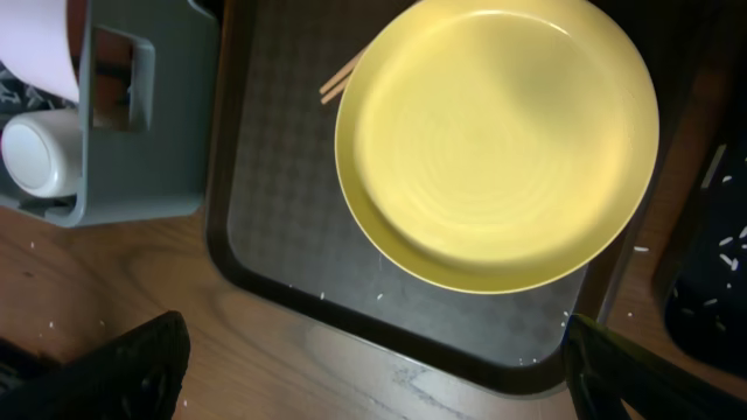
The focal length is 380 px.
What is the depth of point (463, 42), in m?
0.24
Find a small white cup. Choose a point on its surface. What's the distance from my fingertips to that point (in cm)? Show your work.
Where the fingertips would meet: pixel (368, 347), depth ~ 9.5 cm
Small white cup: pixel (42, 135), depth ~ 24.0 cm
Ahead = object depth - fingertip depth = 24.0 - 9.5 = 14.5 cm
Right of the fingertips ~ -20.9 cm
Down from the fingertips ~ -8.1 cm
Total distance = sqrt(ahead**2 + right**2 + down**2) = sqrt(14.5**2 + (-20.9)**2 + (-8.1)**2) = 26.7 cm
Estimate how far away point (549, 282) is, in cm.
24.1
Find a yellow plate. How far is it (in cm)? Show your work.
Position in the image: (496, 135)
Edge pixels: (335, 147), (656, 147)
Span in pixels = 656 - 335 = 321 px
Actual span ~ 18.5 cm
Depth = focal length * actual span / span in pixels = 380 * 18.5 / 321 = 21.9 cm
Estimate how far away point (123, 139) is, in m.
0.25
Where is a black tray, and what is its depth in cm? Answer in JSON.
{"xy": [292, 250], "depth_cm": 30.5}
